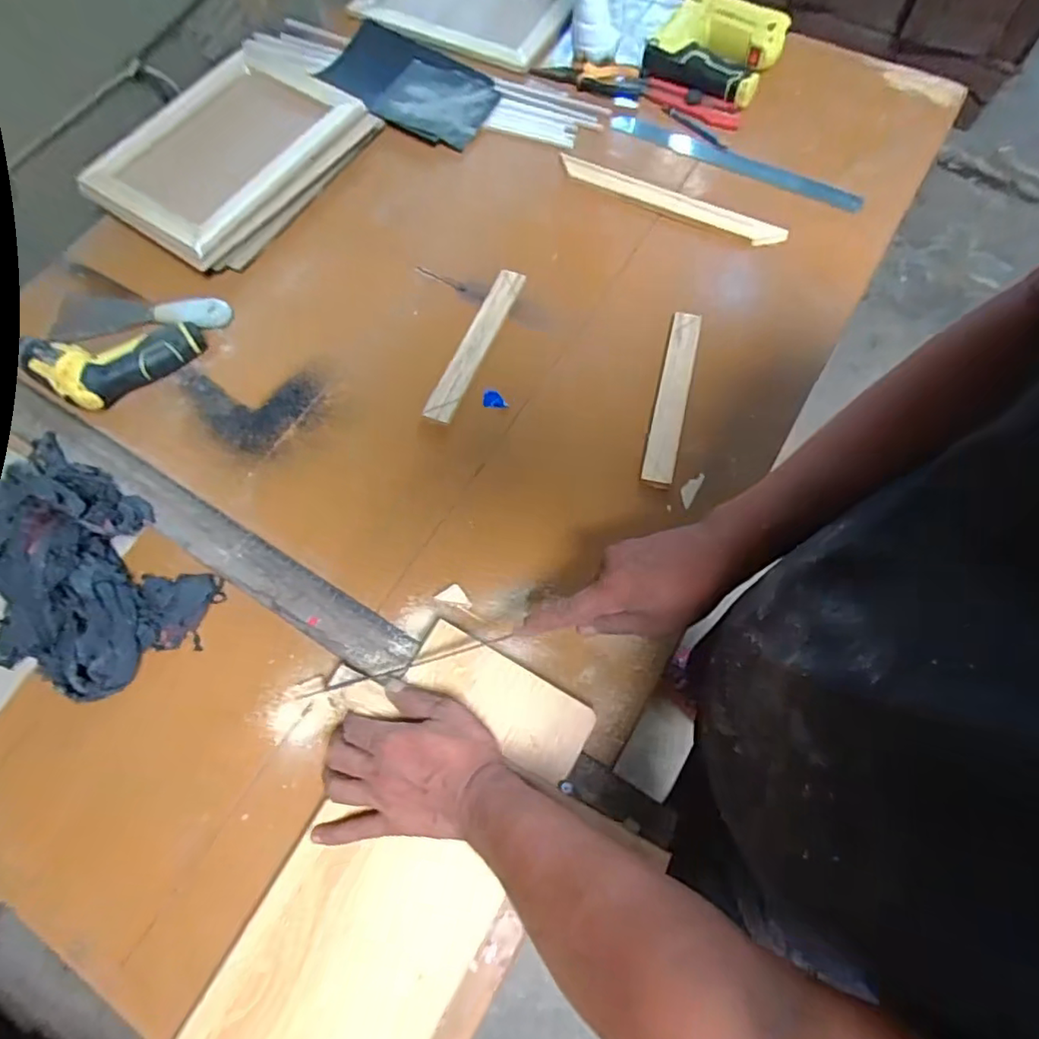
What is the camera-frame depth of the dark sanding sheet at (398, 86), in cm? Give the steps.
Opposite edges: (341, 52), (484, 123)
Physical size across the view ≈ 21.0 cm
Size in pixels = √((484 − 341)² + (123 − 52)²) = 160 px
Focal length ≈ 600 px
Depth = focal length × physical size / size in pixels = 600 × 21.0 / 160 = 78.8 cm
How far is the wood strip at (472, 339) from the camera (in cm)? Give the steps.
Opposite edges: (514, 272), (433, 421)
Physical size across the view ≈ 18.6 cm
Size in pixels = √((514 − 433)² + (421 − 272)²) = 170 px
Depth = focal length × physical size / size in pixels = 600 × 18.6 / 170 = 65.6 cm
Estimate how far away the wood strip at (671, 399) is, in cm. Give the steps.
Opposite edges: (688, 313), (654, 486)
Physical size across the view ≈ 18.5 cm
Size in pixels = √((688 − 654)² + (486 − 313)²) = 176 px
Depth = focal length × physical size / size in pixels = 600 × 18.5 / 176 = 63.1 cm
